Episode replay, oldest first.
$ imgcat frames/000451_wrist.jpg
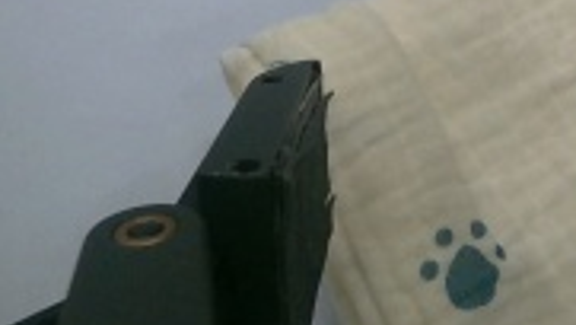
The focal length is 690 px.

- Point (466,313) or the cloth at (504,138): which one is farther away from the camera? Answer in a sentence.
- The cloth at (504,138) lies farther out.
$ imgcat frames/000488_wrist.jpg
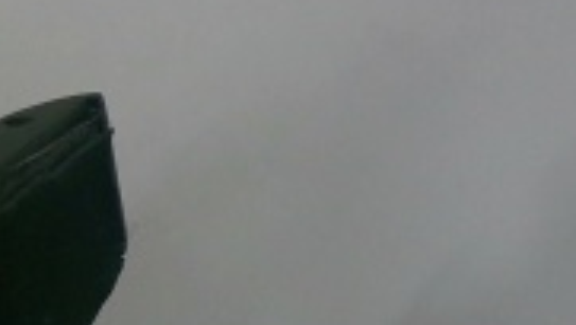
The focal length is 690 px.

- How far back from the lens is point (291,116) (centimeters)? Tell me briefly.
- Maybe 19.4 centimeters.
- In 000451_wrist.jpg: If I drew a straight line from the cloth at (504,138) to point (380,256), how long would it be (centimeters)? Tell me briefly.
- approx 3.5 centimeters
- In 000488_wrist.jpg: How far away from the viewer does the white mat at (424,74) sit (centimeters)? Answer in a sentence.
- That's 19.4 centimeters.
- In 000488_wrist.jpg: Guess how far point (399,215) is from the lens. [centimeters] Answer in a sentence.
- It's about 17.0 centimeters away.
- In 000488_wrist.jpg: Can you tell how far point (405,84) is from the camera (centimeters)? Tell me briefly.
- Somewhere near 19.3 centimeters.
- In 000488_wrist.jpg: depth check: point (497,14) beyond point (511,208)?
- Yes.
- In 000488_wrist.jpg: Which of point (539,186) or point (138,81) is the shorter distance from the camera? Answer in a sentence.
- I'd say point (539,186).
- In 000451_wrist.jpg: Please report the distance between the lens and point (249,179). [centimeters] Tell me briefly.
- Somewhere near 7.9 centimeters.
